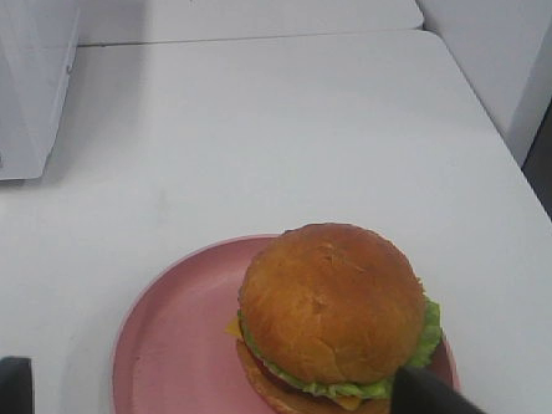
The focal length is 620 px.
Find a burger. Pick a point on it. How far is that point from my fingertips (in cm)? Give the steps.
Where the fingertips would meet: pixel (219, 405), depth ≈ 12.0 cm
Burger: pixel (335, 315), depth ≈ 30.4 cm
Forward = object depth - fingertip depth = 30.4 - 12.0 = 18.4 cm
Right of the fingertips ≈ 5.7 cm
Down from the fingertips ≈ 0.4 cm
Distance = √(forward² + right² + down²) = √(18.4² + 5.7² + 0.4²) = 19.3 cm
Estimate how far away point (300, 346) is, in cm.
30.7
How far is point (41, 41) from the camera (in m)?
0.533
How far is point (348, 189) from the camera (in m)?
0.511
